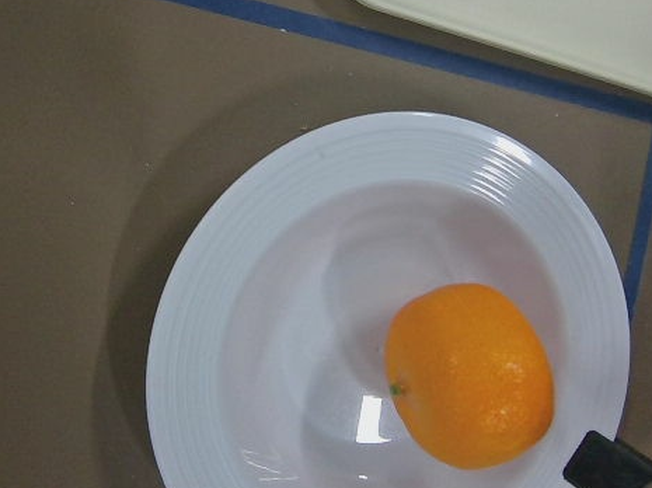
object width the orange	7 centimetres
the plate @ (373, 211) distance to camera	29 centimetres
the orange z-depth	26 centimetres
